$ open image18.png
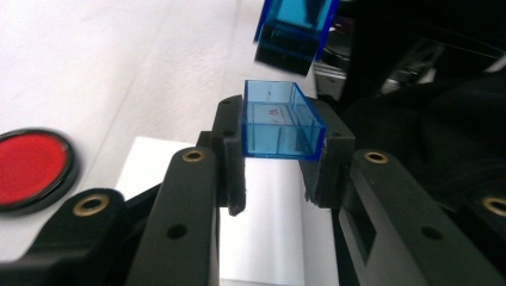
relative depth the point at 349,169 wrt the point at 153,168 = -12.7 centimeters
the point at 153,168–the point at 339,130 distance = 16.8 centimeters
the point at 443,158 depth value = 25.8 centimeters
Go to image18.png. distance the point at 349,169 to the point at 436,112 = 27.5 centimeters
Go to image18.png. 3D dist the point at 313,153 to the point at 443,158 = 24.1 centimeters
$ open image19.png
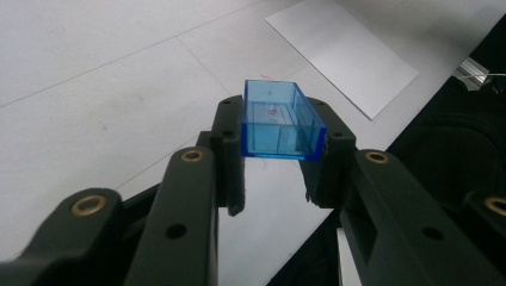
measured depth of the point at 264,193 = 18.5 centimeters
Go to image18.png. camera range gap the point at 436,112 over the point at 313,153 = 20.3 centimeters
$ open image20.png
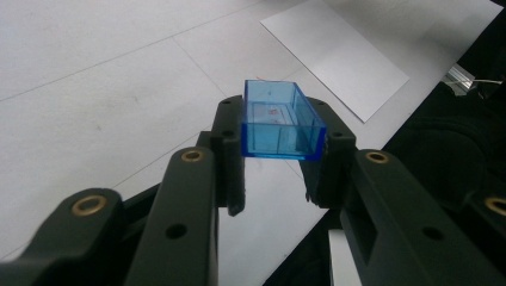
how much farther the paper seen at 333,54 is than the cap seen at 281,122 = 17.7 centimeters
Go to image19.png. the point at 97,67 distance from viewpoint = 20.0 centimeters
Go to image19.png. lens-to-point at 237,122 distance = 9.6 centimeters
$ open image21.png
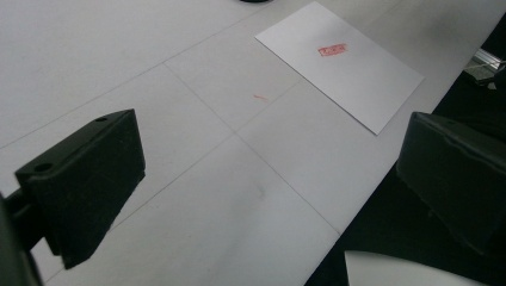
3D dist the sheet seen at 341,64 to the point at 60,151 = 25.1 centimeters
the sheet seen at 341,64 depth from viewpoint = 25.7 centimeters
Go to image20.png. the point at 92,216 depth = 5.8 centimeters
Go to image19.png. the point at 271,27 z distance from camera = 26.4 centimeters
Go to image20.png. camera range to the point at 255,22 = 26.7 centimeters
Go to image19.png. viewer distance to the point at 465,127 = 24.8 centimeters
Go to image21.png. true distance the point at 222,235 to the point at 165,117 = 9.9 centimeters
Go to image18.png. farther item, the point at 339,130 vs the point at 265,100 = the point at 265,100
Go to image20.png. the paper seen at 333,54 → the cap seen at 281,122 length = 21.2 centimeters
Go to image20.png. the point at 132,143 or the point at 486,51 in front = the point at 132,143
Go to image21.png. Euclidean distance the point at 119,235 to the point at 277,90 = 16.4 centimeters
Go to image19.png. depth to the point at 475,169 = 22.4 centimeters
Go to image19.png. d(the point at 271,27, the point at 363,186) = 23.1 centimeters
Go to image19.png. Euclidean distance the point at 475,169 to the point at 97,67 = 32.8 centimeters
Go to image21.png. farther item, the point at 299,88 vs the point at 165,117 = the point at 299,88
